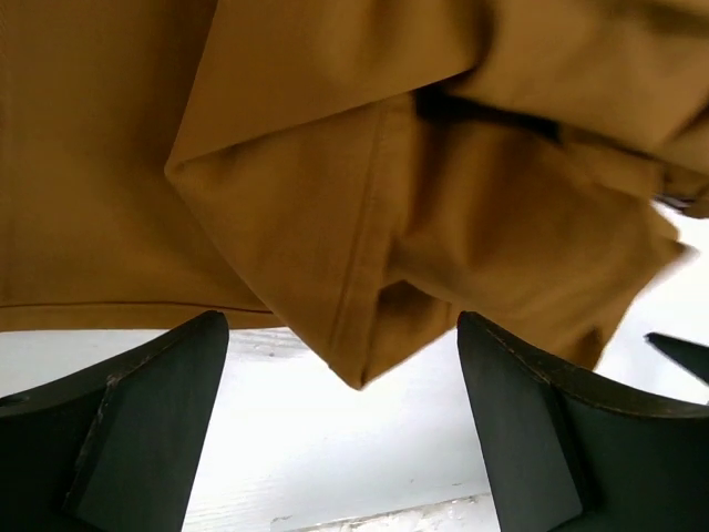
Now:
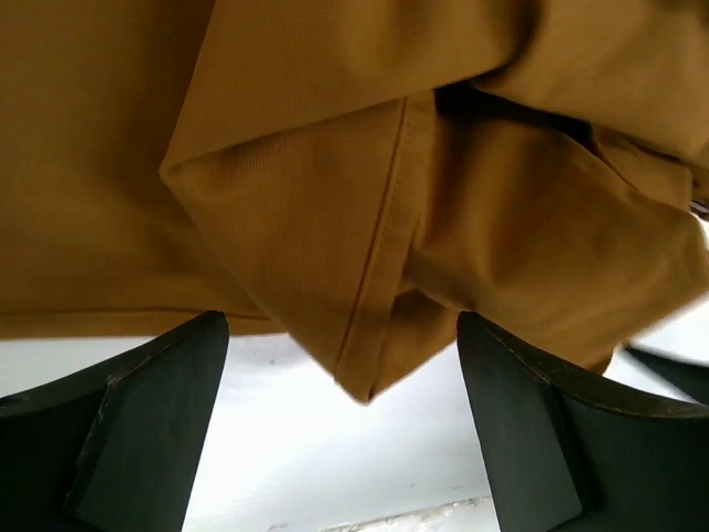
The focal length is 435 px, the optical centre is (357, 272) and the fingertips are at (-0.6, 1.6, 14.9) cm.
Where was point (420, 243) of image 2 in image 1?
[402, 234]
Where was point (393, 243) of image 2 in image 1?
[376, 234]
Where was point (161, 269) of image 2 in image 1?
[168, 264]
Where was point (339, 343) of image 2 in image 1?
[330, 328]
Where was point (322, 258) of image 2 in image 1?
[313, 248]
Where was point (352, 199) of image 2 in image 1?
[337, 194]
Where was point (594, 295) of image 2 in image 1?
[561, 279]
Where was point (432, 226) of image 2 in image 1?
[413, 218]
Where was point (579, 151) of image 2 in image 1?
[546, 147]
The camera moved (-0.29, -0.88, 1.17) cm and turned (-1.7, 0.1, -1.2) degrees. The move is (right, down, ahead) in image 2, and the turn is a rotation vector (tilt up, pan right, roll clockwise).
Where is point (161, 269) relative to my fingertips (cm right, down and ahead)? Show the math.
In image 1: (168, 264)
Lens distortion: small
Corrected for the turn = (168, 264) rotated by (1.7, -0.1, 1.2) degrees = (167, 247)
Shift in y = 247 − 269 = -22 px
Pixels from centre = 247 − 272 = -25 px
Depth = (focal length × move down − pixels from centre × move ahead) / shift = (435 × (-0.88) − (-25) × 1.17) / (-22) = (-382.8 − (-29.25)) / (-22) = -353.55 / (-22) = 16.1 cm
Right of the camera = (x − centre x) × depth / focal length = (161 − 357) × 16.1 / 435 = -7.3 cm
Down from the camera = (y − centre y) × depth / focal length = (269 − 272) × 16.1 / 435 = -0.1 cm
Offset = (right, down, depth) − fingertips = (-7.3, -0.1, 16.1) − (-0.6, 1.6, 14.9) = (-6.7, -1.7, 1.2) cm
Between the fingers? no
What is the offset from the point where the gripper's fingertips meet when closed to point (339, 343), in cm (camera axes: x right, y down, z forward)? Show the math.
In image 1: (330, 328)
Lens distortion: small
Corrected for the turn = (330, 328) rotated by (1.7, -0.1, 1.2) degrees = (328, 314)
Shift in y = 314 − 343 = -29 px
Pixels from centre = 314 − 272 = 42 px
Depth = (focal length × move down − pixels from centre × move ahead) / shift = (435 × (-0.88) − 42 × 1.17) / (-29) = (-382.8 − 49.14) / (-29) = -431.94 / (-29) = 14.9 cm
Right of the camera = (x − centre x) × depth / focal length = (339 − 357) × 14.9 / 435 = -0.6 cm
Down from the camera = (y − centre y) × depth / focal length = (343 − 272) × 14.9 / 435 = 2.4 cm
Offset = (right, down, depth) − fingertips = (-0.6, 2.4, 14.9) − (-0.6, 1.6, 14.9) = (0.0, 0.8, 0.0) cm
Between the fingers? yes
